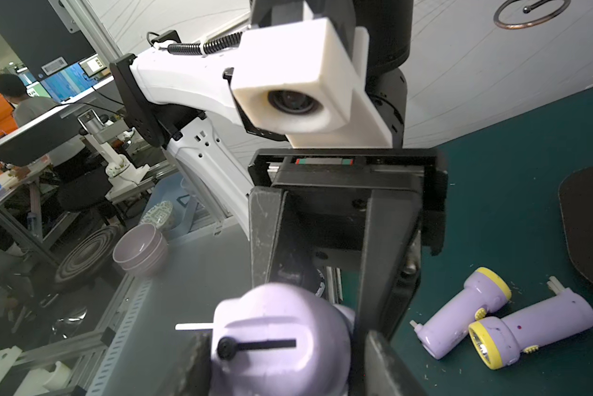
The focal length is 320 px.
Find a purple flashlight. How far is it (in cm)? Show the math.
Position in the image: (485, 294)
Edges: (421, 342), (502, 279)
Span in the image = √((502 - 421)² + (342 - 279)²) = 103 px
Real span ≈ 12.6 cm
Distance = focal length · real span / span in the image = 320 · 12.6 / 103 = 39.1 cm
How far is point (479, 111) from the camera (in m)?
0.71
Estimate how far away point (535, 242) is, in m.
0.45
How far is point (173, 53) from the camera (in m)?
0.36
